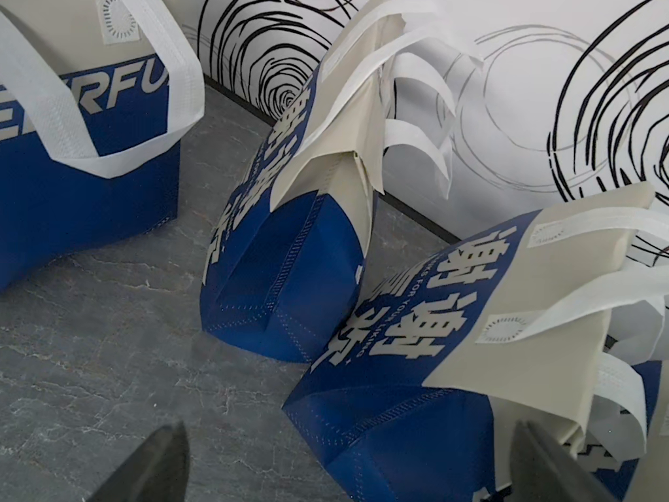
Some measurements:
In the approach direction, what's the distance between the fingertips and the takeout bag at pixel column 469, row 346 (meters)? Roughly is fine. 0.12 m in the pointing direction.
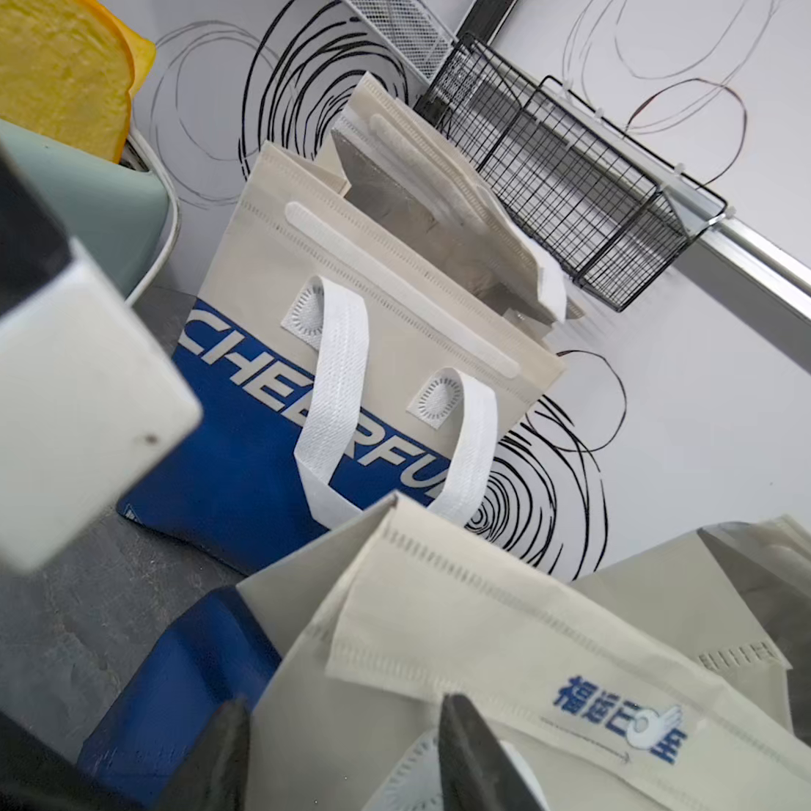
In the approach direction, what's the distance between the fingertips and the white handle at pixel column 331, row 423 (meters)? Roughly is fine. 0.14 m in the pointing direction.
